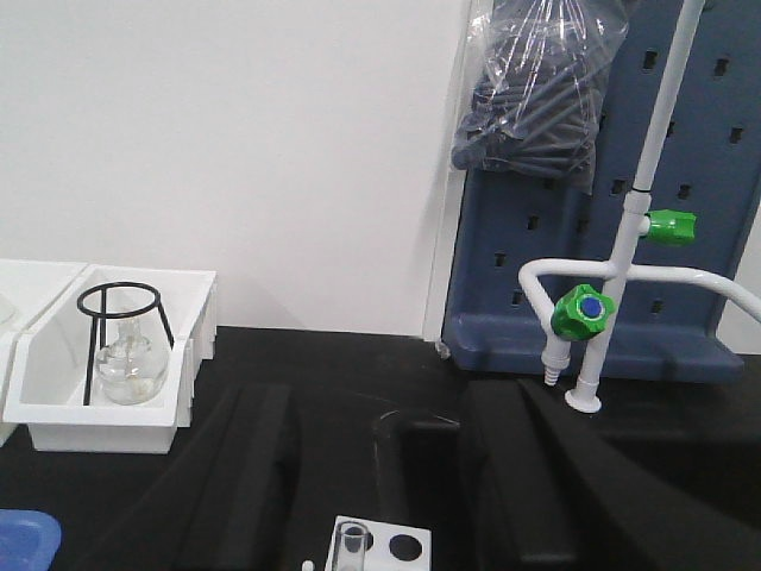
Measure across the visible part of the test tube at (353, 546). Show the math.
Physical size: about 2.2 cm
Edges: (334, 544), (365, 548)
Size in pixels = sqrt((365 - 334)^2 + (548 - 544)^2) = 31 px
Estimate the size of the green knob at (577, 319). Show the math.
Physical size: about 4.9 cm
Edges: (565, 339), (596, 291)
Size in pixels = sqrt((596 - 565)^2 + (339 - 291)^2) = 57 px
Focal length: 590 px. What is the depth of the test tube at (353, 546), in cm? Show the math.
Distance = focal length * physical size / size in pixels = 590 * 2.2 / 31 = 41.9 cm
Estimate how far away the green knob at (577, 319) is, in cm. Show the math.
Distance = focal length * physical size / size in pixels = 590 * 4.9 / 57 = 50.7 cm
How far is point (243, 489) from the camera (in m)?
0.083
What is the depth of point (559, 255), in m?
0.804
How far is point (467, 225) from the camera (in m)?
0.780
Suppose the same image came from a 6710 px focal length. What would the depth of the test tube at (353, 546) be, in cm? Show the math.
Distance = focal length * physical size / size in pixels = 6710 * 2.2 / 31 = 476.2 cm
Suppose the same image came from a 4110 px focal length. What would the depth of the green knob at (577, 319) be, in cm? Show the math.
Distance = focal length * physical size / size in pixels = 4110 * 4.9 / 57 = 353.3 cm
